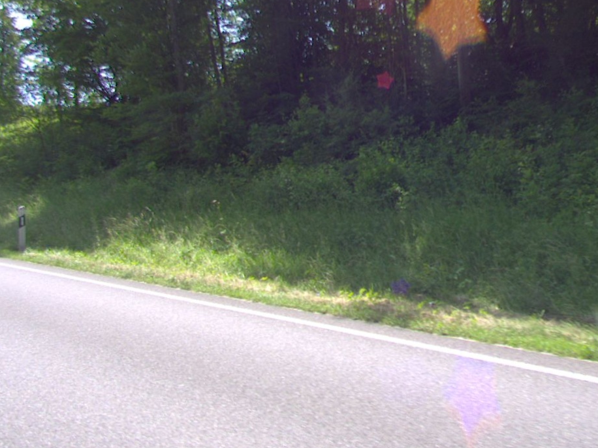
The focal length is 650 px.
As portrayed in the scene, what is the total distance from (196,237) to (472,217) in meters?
6.94

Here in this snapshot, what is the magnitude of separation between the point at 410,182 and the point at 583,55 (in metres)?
11.7

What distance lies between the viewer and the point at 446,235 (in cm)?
1199

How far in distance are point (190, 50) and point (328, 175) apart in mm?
16841

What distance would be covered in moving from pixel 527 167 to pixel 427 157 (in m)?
4.10

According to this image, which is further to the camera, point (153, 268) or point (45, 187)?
point (45, 187)

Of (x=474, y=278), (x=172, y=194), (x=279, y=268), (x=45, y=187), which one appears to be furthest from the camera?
(x=45, y=187)

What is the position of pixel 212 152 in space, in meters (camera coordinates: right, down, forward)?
(-3.15, -2.60, 24.70)

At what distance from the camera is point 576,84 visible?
2230 cm

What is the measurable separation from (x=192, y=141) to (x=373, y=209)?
1441 centimetres

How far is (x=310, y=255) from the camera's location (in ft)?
41.0

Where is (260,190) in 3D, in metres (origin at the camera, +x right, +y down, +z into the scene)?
(-1.03, -0.93, 18.49)

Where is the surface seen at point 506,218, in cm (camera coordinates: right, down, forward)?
(390, -9, 1187)

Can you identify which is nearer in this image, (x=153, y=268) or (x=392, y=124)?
(x=153, y=268)

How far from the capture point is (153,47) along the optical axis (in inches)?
1115

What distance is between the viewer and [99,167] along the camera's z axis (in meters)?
33.4

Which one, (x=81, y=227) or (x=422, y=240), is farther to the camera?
(x=81, y=227)

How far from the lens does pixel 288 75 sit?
33.4 meters

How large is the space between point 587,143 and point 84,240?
1377 centimetres

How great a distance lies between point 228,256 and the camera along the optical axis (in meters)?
12.7

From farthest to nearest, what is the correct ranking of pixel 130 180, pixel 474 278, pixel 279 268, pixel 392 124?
pixel 130 180 → pixel 392 124 → pixel 279 268 → pixel 474 278

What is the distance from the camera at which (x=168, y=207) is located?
822 inches

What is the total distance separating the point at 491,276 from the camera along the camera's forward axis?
9933mm
